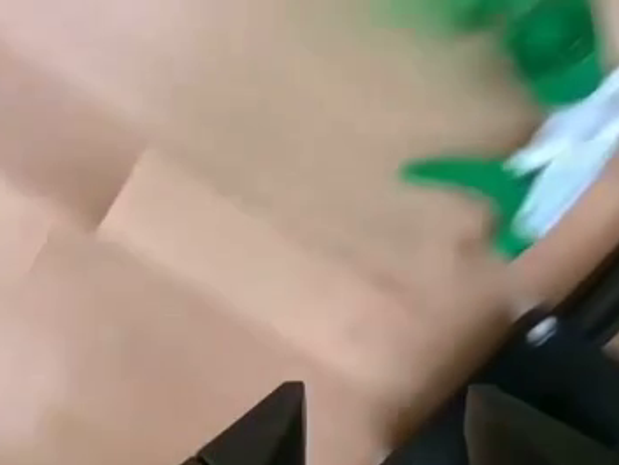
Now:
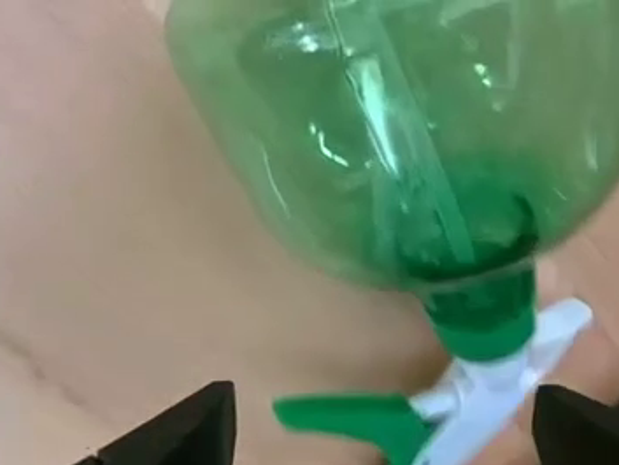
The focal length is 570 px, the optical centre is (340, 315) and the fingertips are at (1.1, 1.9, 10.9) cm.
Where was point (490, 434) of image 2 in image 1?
[583, 184]
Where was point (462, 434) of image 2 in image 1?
[558, 184]
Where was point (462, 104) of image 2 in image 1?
out of view
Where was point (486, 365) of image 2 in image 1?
[571, 110]
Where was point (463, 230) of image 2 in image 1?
out of view
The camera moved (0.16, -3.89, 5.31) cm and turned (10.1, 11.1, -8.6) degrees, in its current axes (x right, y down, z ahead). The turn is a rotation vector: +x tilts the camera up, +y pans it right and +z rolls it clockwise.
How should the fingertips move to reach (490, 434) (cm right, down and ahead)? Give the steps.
Match in image 1: (583, 184)
Lens distortion: small
Without the rotation = (583, 184) rotated by (-10.1, -11.1, 8.6) degrees = (466, 318)
Shift in y = 318 - 434 = -116 px
Pixels from centre = 318 - 315 = 3 px
Depth = (focal length * move down - pixels from centre * move ahead) / shift = (570 * (-3.89) - 3 * 5.31) / (-116) = (-2217.3 - 15.93) / (-116) = -2233.23 / (-116) = 19.3 cm
Right of the camera = (x - centre x) * depth / focal length = (490 - 340) * 19.3 / 570 = 5.1 cm
Down from the camera = (y - centre y) * depth / focal length = (434 - 315) * 19.3 / 570 = 4.0 cm
Offset = (right, down, depth) - fingertips = (5.1, 4.0, 19.3) - (1.1, 1.9, 10.9) = (4.0, 2.1, 8.4) cm
Would the fingertips close on that exact spot? no
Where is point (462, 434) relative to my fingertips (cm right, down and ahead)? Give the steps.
Match in image 1: (558, 184)
Lens distortion: small
Without the rotation = (558, 184) rotated by (-10.1, -11.1, 8.6) degrees = (444, 314)
Shift in y = 314 - 434 = -120 px
Pixels from centre = 314 - 315 = -1 px
Depth = (focal length * move down - pixels from centre * move ahead) / shift = (570 * (-3.89) - (-1) * 5.31) / (-120) = (-2217.3 - (-5.31)) / (-120) = -2211.99 / (-120) = 18.4 cm
Right of the camera = (x - centre x) * depth / focal length = (462 - 340) * 18.4 / 570 = 3.9 cm
Down from the camera = (y - centre y) * depth / focal length = (434 - 315) * 18.4 / 570 = 3.8 cm
Offset = (right, down, depth) - fingertips = (3.9, 3.8, 18.4) - (1.1, 1.9, 10.9) = (2.8, 1.9, 7.5) cm
Would the fingertips close on that exact spot? no
